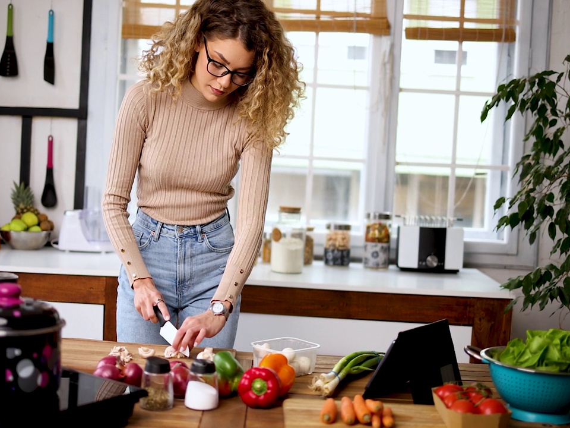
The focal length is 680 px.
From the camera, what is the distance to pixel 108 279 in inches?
106

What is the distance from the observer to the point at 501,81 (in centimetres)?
343

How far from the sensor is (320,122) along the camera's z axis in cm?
346

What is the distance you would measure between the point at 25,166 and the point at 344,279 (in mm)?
1688

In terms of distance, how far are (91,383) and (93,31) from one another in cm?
246

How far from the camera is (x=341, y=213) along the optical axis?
11.5ft

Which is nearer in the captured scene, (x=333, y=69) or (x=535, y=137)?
(x=535, y=137)

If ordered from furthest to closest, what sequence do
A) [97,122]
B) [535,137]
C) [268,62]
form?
1. [97,122]
2. [535,137]
3. [268,62]

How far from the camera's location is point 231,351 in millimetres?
1686

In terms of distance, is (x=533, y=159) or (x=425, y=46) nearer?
(x=533, y=159)

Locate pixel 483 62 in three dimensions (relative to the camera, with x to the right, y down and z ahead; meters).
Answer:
(0.99, -0.76, 3.43)

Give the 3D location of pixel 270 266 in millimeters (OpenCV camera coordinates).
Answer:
(-68, 242, 3151)

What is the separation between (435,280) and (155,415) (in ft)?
6.32

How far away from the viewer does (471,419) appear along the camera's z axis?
1.22 m

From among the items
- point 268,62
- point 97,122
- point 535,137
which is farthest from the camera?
point 97,122

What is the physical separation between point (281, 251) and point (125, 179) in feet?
3.74

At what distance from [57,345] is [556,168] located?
2254 mm

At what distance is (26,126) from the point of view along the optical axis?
331cm

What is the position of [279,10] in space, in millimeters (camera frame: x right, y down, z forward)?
(-26, -1009, 3354)

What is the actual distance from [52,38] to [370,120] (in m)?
1.62

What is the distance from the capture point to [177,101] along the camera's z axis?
6.56ft

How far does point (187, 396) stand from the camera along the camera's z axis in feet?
4.29

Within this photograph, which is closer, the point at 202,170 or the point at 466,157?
the point at 202,170
